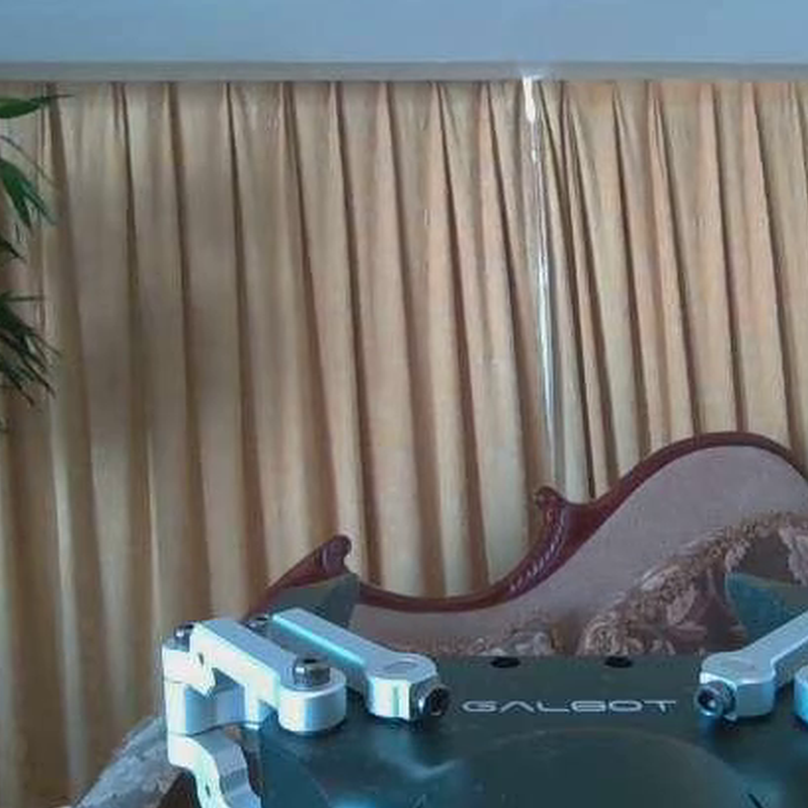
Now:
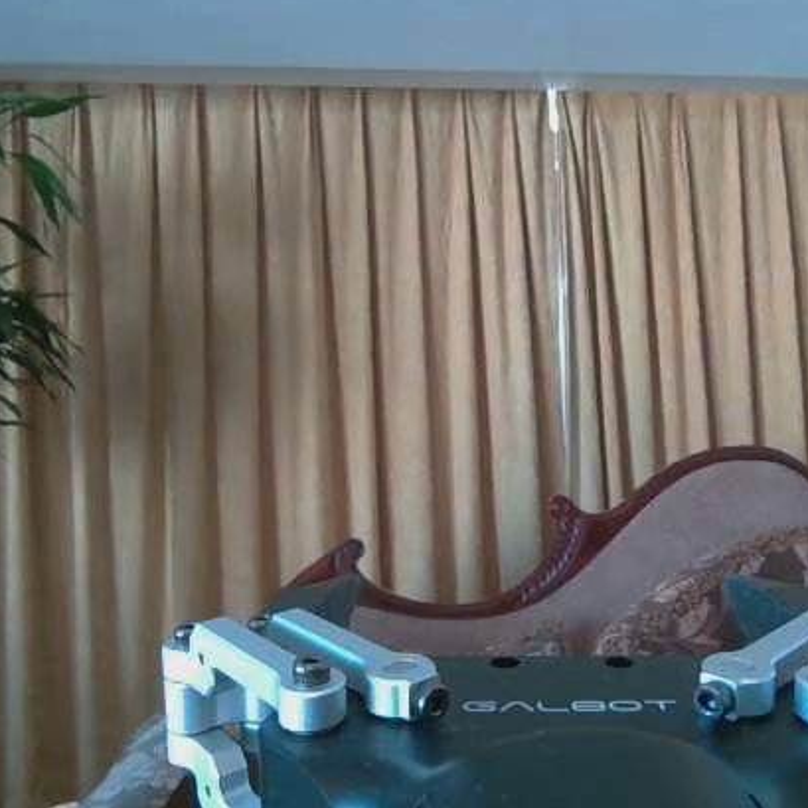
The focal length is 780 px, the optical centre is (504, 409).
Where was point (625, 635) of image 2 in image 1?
[613, 623]
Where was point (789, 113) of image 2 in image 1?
[764, 98]
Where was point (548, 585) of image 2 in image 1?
[535, 576]
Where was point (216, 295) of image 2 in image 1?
[194, 294]
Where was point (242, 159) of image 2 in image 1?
[216, 155]
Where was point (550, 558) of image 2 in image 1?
[536, 548]
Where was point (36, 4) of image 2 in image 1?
[0, 2]
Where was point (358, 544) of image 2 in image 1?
[345, 539]
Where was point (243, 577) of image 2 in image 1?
[231, 576]
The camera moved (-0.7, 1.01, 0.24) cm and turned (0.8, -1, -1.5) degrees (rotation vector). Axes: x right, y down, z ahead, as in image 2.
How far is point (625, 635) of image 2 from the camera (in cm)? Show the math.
Match in image 1: (613, 623)
Lens distortion: small
Corrected for the turn = (613, 623) rotated by (-0.8, 1, 1.5) degrees = (622, 638)
Parallax in x = 622 - 625 = -3 px, too small to triangulate
Estimated depth: about 181.5 cm
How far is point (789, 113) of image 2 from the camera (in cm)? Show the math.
Match in image 1: (764, 98)
Lens distortion: small
Corrected for the turn = (764, 98) rotated by (-0.8, 1, 1.5) degrees = (786, 116)
Parallax in x = 786 - 789 = -3 px, too small to triangulate
Estimated depth: about 288.7 cm
